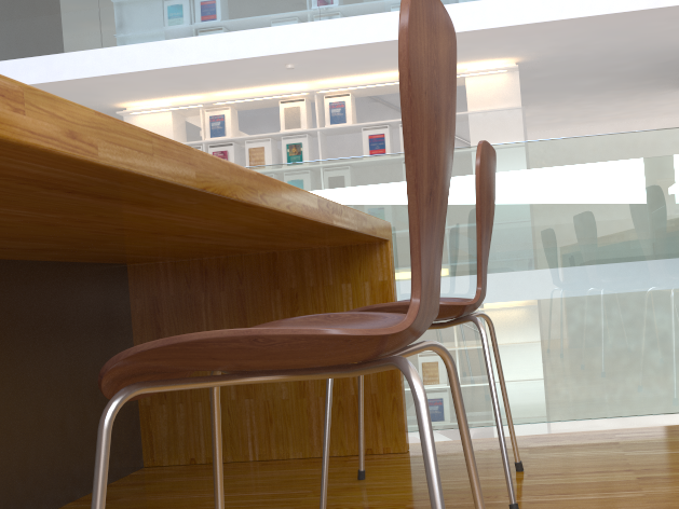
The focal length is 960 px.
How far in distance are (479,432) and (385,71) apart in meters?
4.27

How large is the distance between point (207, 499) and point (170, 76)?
6348 mm

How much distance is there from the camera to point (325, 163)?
8.71 feet

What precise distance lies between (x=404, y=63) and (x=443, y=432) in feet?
29.9

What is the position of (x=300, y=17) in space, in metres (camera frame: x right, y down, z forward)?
(-0.30, -1.86, 7.65)

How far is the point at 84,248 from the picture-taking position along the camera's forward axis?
1909 mm

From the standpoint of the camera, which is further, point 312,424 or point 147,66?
point 147,66

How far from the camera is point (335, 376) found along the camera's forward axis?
977 mm

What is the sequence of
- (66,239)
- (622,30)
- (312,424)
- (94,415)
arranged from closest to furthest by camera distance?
(66,239), (94,415), (312,424), (622,30)

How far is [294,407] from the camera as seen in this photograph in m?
2.53

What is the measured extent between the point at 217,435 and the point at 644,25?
7054 millimetres

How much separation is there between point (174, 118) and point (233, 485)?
23.6 ft

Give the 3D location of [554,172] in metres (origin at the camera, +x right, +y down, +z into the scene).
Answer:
(0.58, -0.22, 2.57)

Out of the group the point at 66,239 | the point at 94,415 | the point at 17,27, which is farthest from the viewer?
the point at 17,27

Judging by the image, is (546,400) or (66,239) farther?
(546,400)

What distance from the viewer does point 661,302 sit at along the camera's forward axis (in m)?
2.53

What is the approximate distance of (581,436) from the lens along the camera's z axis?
2489 mm

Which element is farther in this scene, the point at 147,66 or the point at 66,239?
the point at 147,66

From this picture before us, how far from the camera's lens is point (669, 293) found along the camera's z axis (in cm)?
252

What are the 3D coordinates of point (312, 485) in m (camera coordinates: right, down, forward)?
(-0.06, 0.52, 2.15)

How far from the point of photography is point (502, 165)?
259 centimetres

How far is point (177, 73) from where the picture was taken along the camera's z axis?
26.1 ft

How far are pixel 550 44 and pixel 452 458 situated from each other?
241 inches
